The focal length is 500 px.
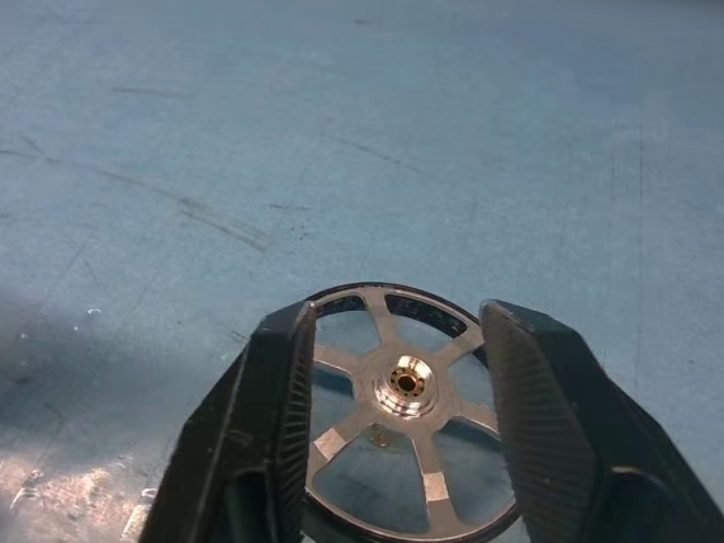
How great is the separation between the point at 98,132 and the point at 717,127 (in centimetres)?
31.7

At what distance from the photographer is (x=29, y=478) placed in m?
0.155

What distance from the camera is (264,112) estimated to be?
256 mm

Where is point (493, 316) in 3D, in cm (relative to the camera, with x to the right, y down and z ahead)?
(2.5, 0.9, 9.7)

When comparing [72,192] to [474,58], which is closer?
[72,192]

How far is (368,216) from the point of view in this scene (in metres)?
0.223

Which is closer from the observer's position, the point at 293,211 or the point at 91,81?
the point at 293,211

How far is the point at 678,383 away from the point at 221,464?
0.602 feet

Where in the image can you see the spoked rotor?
(402,444)

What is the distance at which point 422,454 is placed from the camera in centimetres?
12.5

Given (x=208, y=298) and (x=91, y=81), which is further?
(x=91, y=81)

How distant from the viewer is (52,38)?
0.918ft

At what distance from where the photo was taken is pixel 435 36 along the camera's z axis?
30.3 centimetres

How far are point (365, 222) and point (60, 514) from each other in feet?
0.497

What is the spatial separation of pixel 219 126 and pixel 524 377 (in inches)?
8.41

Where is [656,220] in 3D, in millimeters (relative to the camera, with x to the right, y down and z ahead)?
(132, -23, 230)

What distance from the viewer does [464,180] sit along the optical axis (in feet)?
0.780

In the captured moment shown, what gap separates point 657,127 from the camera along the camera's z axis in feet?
0.872
